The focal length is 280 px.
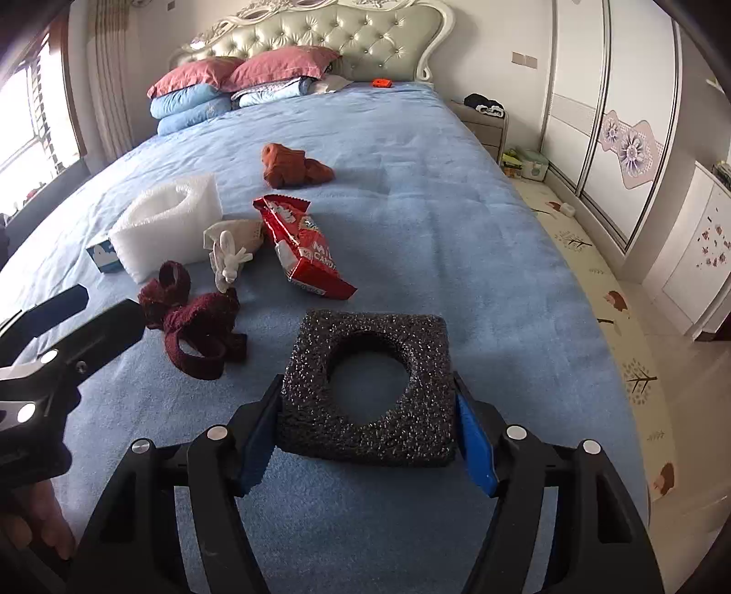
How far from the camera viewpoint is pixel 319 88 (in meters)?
1.122

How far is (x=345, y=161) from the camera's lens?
1.083 feet

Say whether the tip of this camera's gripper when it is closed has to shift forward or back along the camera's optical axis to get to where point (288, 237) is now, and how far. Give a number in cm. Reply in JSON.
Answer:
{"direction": "forward", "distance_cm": 3.7}

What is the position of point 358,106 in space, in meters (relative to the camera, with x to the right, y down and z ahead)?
(-0.017, -0.590, 0.673)

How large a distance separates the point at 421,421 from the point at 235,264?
0.124 metres

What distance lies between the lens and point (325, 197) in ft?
0.841

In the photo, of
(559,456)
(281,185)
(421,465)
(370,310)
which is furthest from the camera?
(281,185)

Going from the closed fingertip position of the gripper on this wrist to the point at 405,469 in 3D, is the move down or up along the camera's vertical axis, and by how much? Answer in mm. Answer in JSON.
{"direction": "down", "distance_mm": 27}

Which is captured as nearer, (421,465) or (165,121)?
(421,465)

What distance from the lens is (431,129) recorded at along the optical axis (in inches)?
18.50

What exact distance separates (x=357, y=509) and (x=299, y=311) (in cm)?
10.7

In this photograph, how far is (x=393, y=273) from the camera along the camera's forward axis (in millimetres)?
179

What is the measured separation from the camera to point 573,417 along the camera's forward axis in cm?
10.4

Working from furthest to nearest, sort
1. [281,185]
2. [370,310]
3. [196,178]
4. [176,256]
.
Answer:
[281,185], [196,178], [176,256], [370,310]

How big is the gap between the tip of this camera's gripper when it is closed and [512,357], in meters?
0.079

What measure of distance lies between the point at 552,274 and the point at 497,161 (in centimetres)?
170.8

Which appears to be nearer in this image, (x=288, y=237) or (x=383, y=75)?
(x=288, y=237)

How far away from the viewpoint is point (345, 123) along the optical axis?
0.502 meters

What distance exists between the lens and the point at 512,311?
157 millimetres

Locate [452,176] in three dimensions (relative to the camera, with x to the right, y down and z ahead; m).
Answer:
(0.108, -0.159, 0.302)

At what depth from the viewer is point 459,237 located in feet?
0.686

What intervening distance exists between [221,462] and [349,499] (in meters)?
0.053

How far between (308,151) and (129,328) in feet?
1.271

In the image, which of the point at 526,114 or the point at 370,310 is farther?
the point at 526,114

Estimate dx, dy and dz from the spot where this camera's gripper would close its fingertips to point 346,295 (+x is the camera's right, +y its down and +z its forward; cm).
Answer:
(-1.1, -4.3, 3.0)

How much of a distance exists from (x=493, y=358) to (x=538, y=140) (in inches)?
89.01

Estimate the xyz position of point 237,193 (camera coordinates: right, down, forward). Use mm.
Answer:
(-147, -133, 285)
